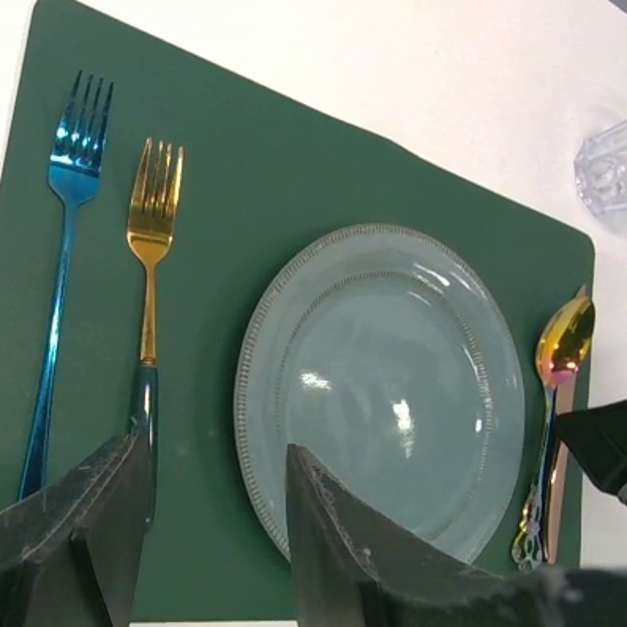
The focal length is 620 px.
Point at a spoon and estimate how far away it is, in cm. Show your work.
Location: (564, 346)
Endpoints: (516, 563), (573, 299)
Span in pixels = √((573 - 516)² + (563 - 299)²) = 270 px
True span ≈ 19.6 cm
Depth = focal length · true span / span in pixels = 620 · 19.6 / 270 = 45.0 cm
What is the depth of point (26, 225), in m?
0.286
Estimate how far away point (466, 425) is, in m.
0.404
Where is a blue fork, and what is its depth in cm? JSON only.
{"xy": [76, 158], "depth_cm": 29.4}
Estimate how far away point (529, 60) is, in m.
0.473
